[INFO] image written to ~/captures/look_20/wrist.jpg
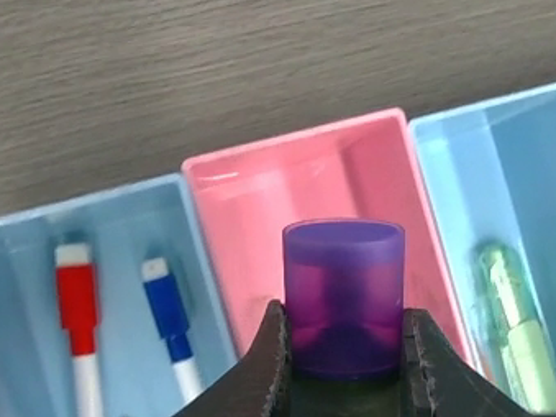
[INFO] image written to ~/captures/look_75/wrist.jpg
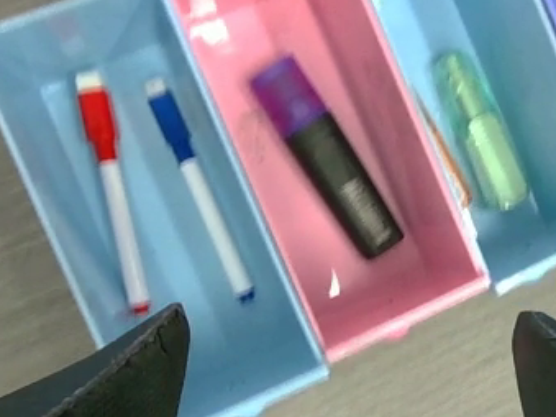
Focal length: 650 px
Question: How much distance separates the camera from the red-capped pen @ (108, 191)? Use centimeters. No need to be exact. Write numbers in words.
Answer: thirty-one centimetres

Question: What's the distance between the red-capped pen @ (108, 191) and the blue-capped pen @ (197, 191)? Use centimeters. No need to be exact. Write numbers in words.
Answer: four centimetres

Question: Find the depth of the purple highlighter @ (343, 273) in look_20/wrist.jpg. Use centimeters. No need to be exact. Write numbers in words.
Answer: thirteen centimetres

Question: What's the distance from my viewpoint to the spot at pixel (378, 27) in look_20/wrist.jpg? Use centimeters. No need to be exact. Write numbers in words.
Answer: thirty centimetres

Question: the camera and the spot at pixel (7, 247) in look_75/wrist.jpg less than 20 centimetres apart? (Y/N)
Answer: N

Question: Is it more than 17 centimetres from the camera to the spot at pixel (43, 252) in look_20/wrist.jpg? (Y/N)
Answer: Y

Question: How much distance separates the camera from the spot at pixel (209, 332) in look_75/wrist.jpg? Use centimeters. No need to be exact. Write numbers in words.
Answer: thirty-one centimetres

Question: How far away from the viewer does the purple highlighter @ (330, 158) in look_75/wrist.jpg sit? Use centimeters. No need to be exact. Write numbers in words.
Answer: thirty-one centimetres

